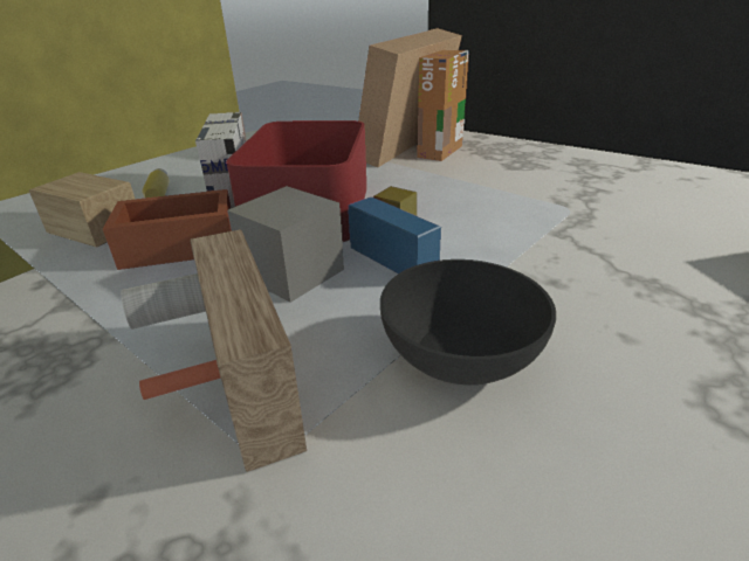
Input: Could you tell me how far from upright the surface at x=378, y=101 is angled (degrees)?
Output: 0
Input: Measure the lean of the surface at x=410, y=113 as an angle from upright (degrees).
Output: 12
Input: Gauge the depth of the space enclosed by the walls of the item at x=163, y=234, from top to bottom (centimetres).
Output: 2.7
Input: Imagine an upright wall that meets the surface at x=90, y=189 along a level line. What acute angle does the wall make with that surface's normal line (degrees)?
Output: 1
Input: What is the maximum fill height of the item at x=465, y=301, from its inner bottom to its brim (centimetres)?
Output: 3.3
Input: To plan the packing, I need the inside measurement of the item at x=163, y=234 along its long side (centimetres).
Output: 7.1
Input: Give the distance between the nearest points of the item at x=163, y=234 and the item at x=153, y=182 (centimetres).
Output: 6.9
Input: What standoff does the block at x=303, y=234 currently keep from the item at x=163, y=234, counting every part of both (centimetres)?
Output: 3.1
